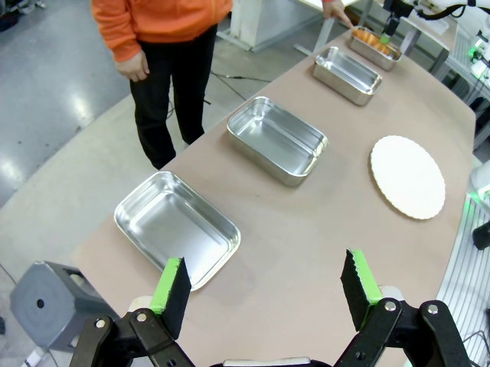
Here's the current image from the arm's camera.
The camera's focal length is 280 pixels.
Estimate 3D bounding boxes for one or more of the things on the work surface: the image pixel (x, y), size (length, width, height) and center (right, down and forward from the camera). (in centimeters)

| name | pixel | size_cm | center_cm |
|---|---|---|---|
| silver metal tray | [165, 219] | [18.8, 12.8, 4.5] | [-11.3, 7.5, 44.1] |
| silver metal tray | [285, 145] | [18.6, 13.9, 5.2] | [5.8, -8.6, 54.9] |

